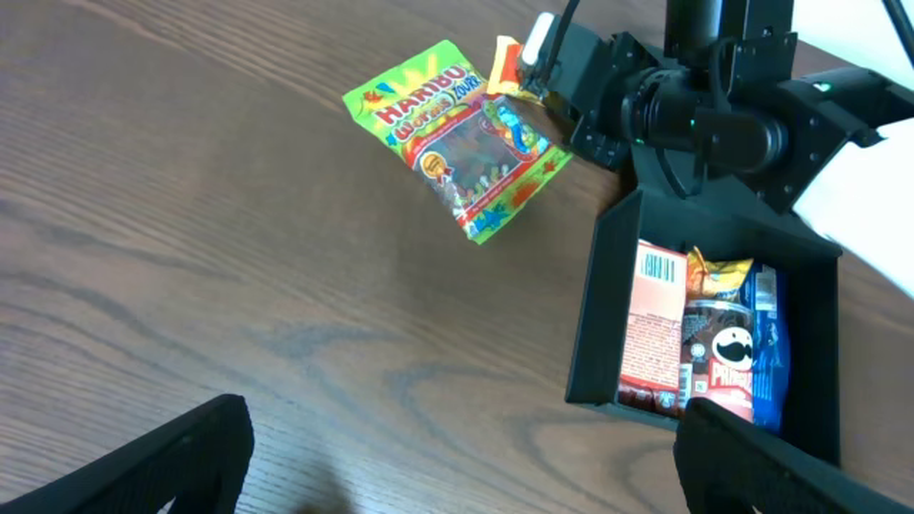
Relative to the gripper, the box @ (721,222) is on the right.
Decreasing the gripper's distance from the yellow packet @ (716,280) requires a lateral move to the right.
